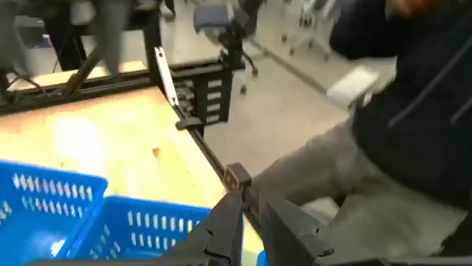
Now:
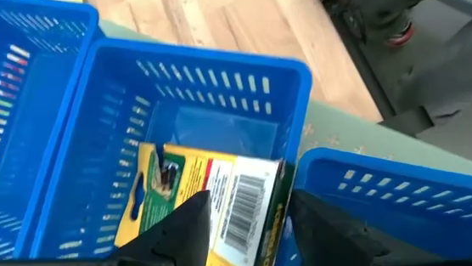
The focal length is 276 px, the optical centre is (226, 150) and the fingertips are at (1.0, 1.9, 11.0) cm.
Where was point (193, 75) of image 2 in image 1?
[159, 222]
